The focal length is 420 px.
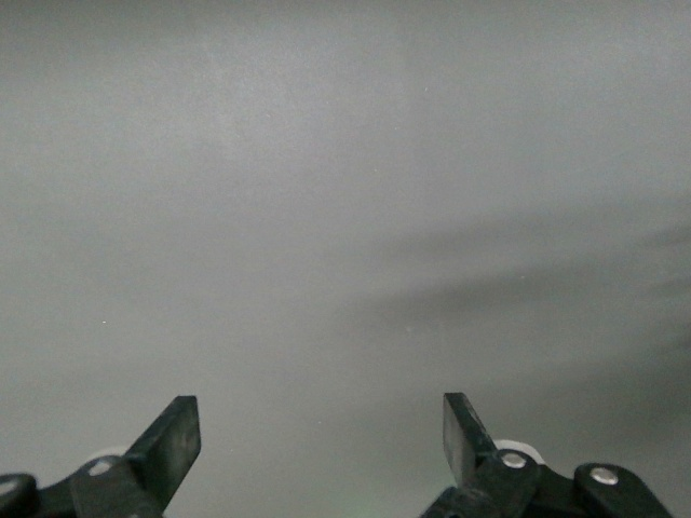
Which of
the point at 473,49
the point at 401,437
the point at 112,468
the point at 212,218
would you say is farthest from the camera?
the point at 401,437

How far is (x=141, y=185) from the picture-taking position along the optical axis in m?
0.50

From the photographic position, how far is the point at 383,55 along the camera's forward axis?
45.8 cm

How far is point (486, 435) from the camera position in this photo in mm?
120

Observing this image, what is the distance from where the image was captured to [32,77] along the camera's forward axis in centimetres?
46.8

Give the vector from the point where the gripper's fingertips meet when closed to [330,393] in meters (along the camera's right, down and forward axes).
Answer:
(-0.014, 0.114, 0.403)

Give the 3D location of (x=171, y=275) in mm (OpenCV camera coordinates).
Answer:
(-224, 15, 527)

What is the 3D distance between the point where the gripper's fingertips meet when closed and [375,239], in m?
0.36

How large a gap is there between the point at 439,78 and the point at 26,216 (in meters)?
0.52

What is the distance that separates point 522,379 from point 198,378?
0.44 m

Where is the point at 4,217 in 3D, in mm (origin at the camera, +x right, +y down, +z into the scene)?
(-422, -57, 510)

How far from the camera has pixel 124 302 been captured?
537 mm

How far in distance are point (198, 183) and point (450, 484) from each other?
53.9 centimetres

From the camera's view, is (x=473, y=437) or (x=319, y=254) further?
(x=319, y=254)

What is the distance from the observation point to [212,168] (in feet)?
1.61

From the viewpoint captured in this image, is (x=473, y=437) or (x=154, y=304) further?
(x=154, y=304)

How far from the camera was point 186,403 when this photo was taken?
14.3cm

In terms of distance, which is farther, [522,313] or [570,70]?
[522,313]

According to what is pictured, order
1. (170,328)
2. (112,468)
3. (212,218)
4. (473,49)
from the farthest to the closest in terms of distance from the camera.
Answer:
(170,328)
(212,218)
(473,49)
(112,468)

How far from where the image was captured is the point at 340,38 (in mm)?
454

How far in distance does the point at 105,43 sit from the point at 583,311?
650 millimetres

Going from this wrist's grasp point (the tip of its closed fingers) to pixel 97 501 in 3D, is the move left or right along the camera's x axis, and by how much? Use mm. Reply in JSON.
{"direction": "left", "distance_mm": 44}

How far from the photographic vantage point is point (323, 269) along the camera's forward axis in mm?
522

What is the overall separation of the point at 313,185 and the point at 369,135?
3.41 inches

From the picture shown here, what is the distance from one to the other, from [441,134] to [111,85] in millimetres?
378

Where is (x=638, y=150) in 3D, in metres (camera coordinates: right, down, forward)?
(0.336, -0.131, 0.480)

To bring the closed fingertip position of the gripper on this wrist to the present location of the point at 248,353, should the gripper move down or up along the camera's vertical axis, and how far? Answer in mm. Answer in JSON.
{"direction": "down", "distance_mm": 57}
